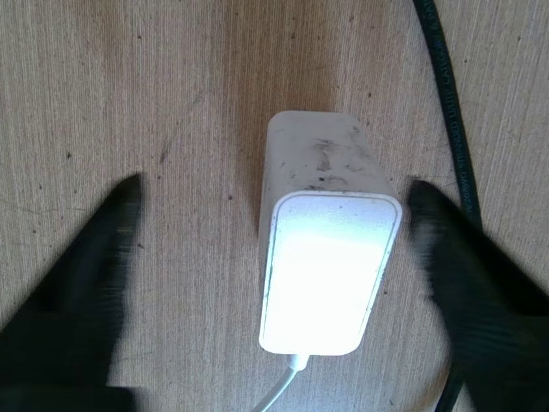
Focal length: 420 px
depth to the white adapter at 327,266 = 4.0 inches.
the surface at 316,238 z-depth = 3.8 inches.
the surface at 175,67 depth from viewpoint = 5.5 inches.
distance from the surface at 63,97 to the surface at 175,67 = 1.6 inches.
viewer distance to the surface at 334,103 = 5.8 inches.
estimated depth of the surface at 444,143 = 6.0 inches.
